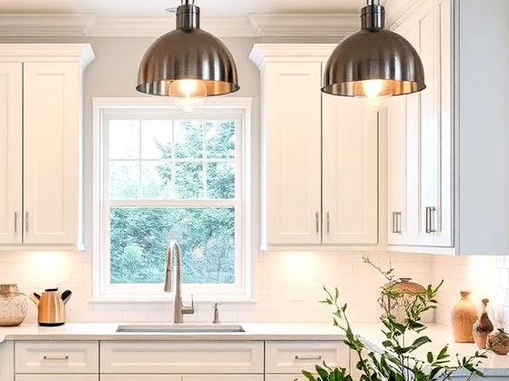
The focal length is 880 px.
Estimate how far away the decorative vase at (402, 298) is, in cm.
486.7
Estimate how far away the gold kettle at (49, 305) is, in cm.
516.4
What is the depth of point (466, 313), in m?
4.414
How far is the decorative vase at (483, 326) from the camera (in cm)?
418.0
